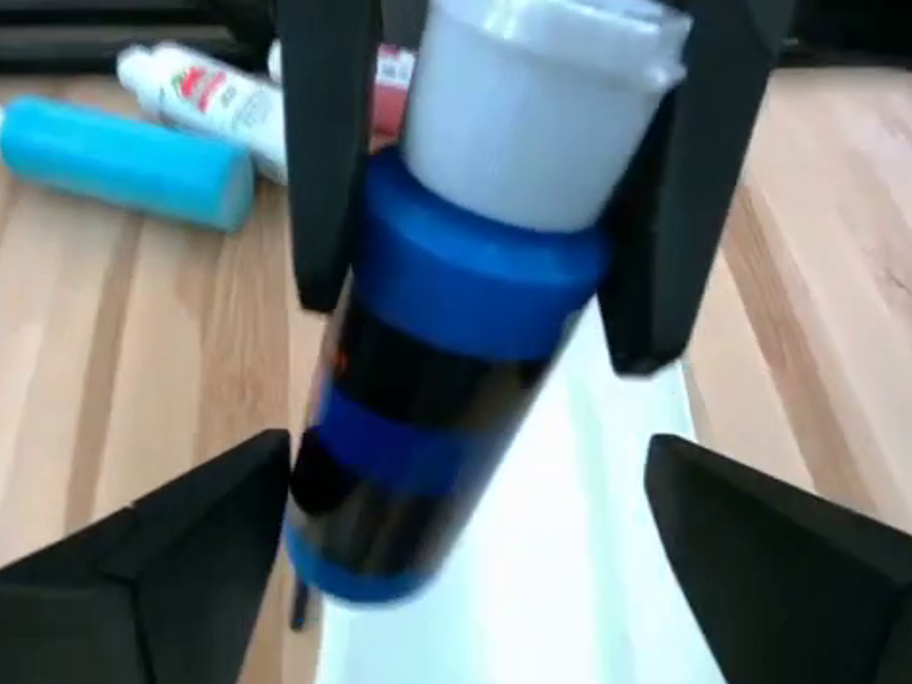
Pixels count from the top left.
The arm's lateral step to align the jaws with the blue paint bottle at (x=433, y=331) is 0.008 meters left.
